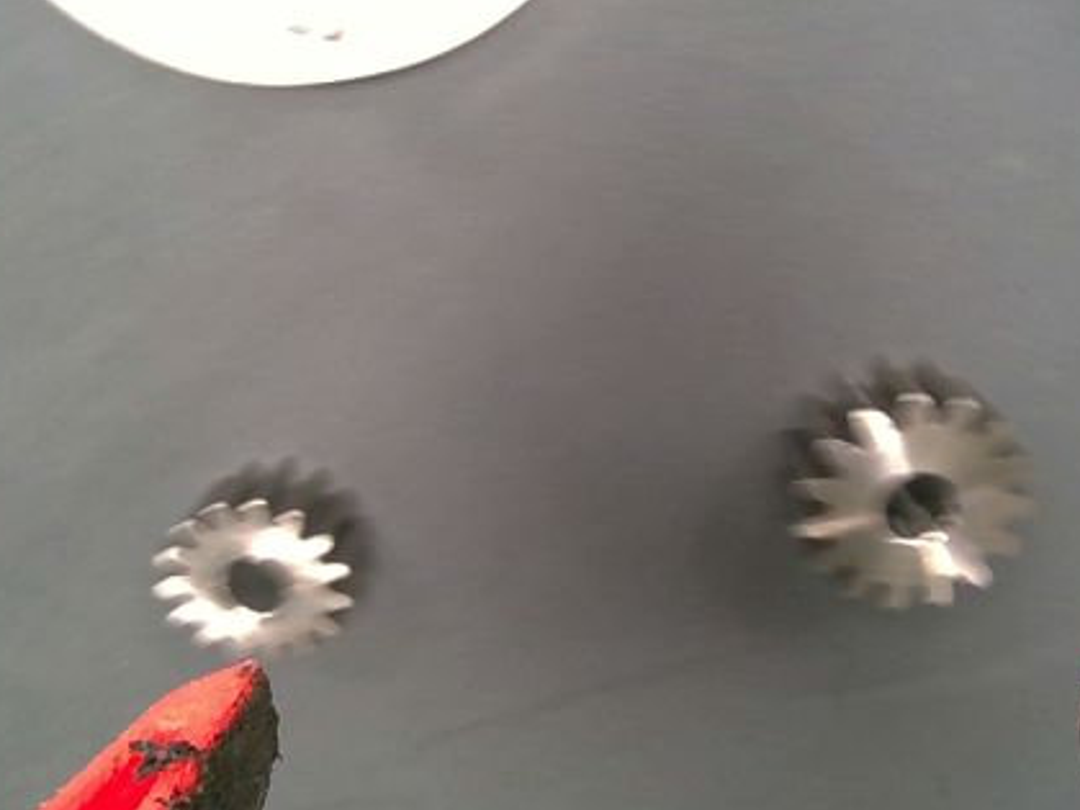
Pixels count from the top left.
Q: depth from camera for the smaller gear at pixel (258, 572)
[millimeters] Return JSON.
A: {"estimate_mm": 231}
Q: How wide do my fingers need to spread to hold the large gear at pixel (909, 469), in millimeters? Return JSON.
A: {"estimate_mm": 51}
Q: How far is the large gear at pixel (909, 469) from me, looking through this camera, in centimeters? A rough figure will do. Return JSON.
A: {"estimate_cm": 21}
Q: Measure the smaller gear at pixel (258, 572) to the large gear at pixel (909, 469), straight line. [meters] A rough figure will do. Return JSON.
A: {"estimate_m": 0.15}
